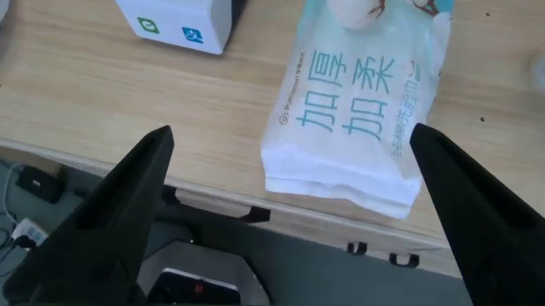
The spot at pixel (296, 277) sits 111.7cm from the camera.
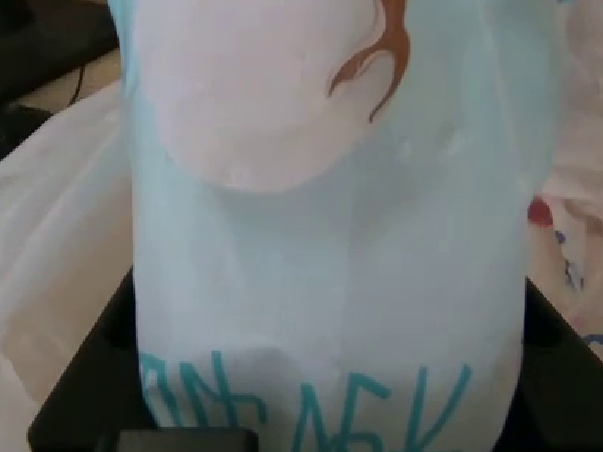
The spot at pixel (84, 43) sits 39.4cm from the camera.
